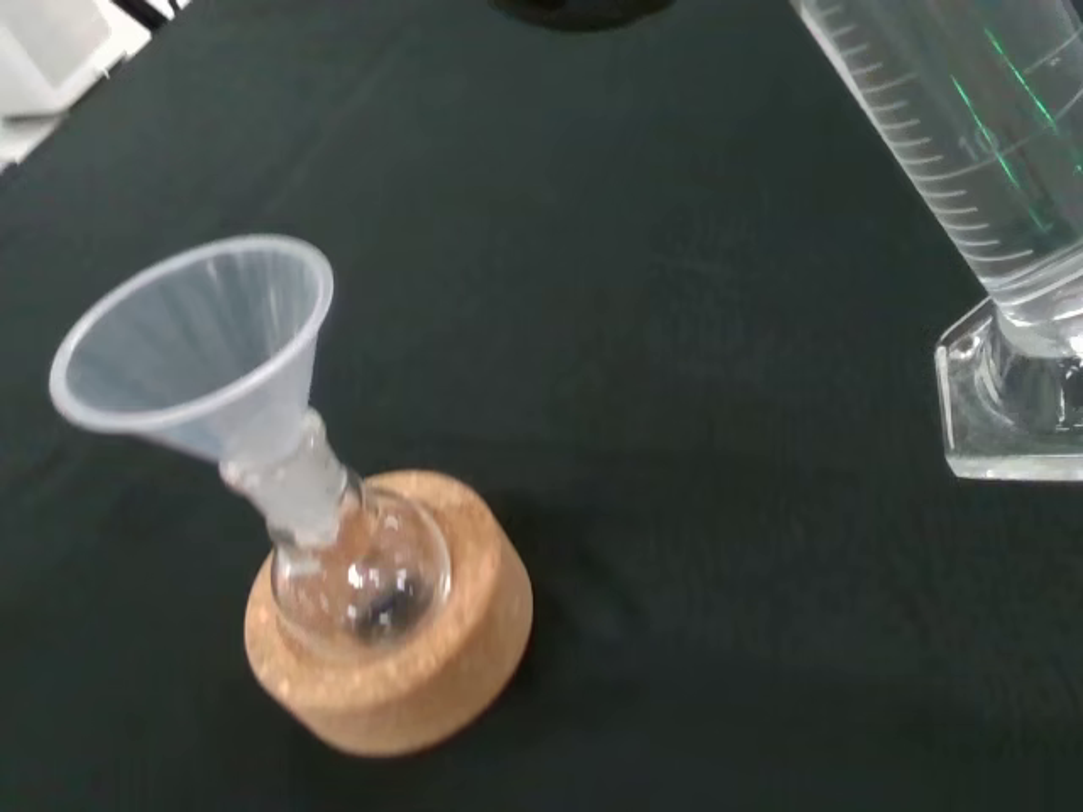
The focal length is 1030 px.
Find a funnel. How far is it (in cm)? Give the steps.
Pixel: (193, 356)
Edge pixels: (132, 277), (449, 578)
Span in the image = √((449 − 132)² + (578 − 277)²) = 437 px
Physical span ≈ 10.8 cm
Distance = focal length × physical span ÷ span in the image = 1030 × 10.8 ÷ 437 = 25.5 cm
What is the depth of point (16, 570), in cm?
39.1
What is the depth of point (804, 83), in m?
0.44
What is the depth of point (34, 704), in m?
0.34
